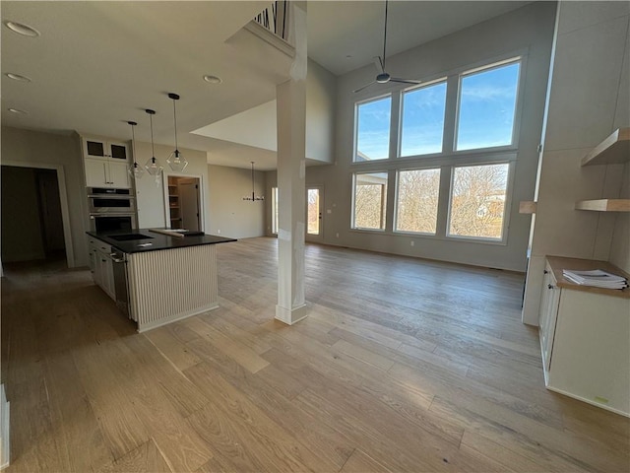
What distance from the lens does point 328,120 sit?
298 inches

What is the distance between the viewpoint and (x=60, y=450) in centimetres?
137

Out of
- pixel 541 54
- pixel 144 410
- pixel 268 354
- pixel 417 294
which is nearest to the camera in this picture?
pixel 144 410

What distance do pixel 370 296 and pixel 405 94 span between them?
5.49 m

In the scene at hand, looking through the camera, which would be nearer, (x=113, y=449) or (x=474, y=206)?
(x=113, y=449)

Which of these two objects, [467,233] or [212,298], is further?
[467,233]

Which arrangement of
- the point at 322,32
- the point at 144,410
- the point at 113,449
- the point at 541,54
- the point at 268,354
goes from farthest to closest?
the point at 322,32 > the point at 541,54 > the point at 268,354 > the point at 144,410 > the point at 113,449

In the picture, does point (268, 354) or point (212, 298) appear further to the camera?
point (212, 298)

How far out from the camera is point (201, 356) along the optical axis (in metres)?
2.23

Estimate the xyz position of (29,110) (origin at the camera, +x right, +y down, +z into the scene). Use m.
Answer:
(-4.05, -1.78, 3.52)

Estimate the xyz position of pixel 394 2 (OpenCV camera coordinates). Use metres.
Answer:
(1.52, -4.50, 4.79)

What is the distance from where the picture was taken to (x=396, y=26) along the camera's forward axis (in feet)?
17.9

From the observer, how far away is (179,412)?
5.35 feet

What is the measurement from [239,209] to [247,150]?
3.44 m

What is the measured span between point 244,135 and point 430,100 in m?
4.56

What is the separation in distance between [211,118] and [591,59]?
4.57 m

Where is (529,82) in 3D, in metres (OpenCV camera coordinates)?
(4.12, -2.96, 4.79)

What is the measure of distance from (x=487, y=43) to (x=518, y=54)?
0.69m

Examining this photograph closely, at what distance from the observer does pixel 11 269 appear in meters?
4.95

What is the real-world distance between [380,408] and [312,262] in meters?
4.21

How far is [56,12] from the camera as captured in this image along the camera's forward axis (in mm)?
1668

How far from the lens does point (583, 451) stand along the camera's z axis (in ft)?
4.56

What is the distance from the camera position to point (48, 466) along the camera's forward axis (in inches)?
50.4
